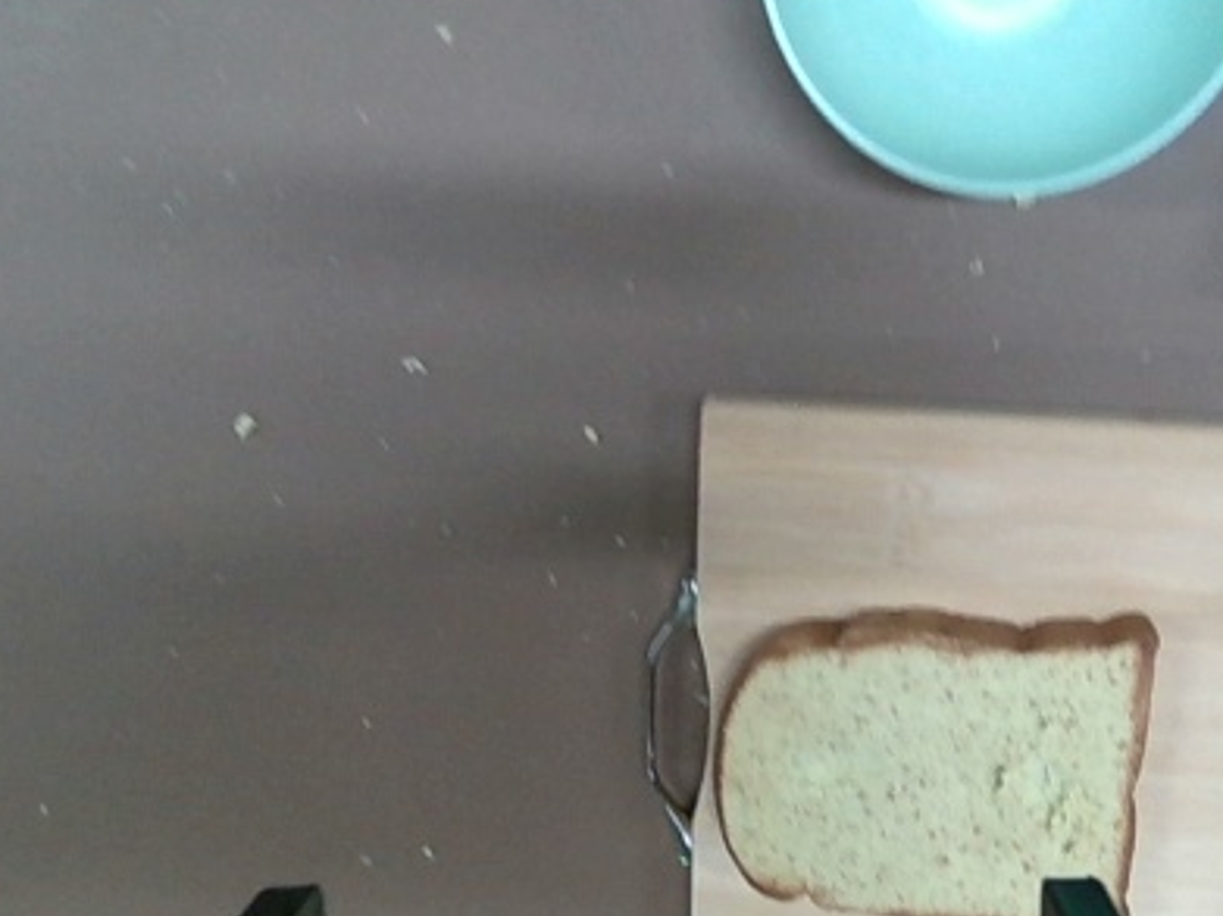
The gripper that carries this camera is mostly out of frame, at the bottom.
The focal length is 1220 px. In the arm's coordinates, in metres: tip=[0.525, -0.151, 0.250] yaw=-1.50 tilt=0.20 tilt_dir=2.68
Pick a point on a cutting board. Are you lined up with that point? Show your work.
Cutting board: at (833, 508)
Going straight down, the gripper lands at: (799, 433)
Offset right in the picture ≈ 0.011 m
Offset up in the picture ≈ -0.025 m
Picture right, in the arm's axes = (cos(yaw), sin(yaw)) = (cos(-1.50), sin(-1.50)) = (0.071, -0.997)
Picture up, in the arm's axes = (-sin(yaw), cos(yaw)) = (0.997, 0.071)
Move = offset right * picture right + offset up * picture up = 0.011 * (0.071, -0.997) + (-0.025) * (0.997, 0.071) = (-0.024, -0.013) m
New position = tip + move = (0.525, -0.151) + (-0.024, -0.013) = (0.501, -0.164) m
Length of the move = sqrt((-0.024)^2 + (-0.013)^2) = 0.027 m
Lined up (within 0.02 m)? 0.027 >= 0.02, so no
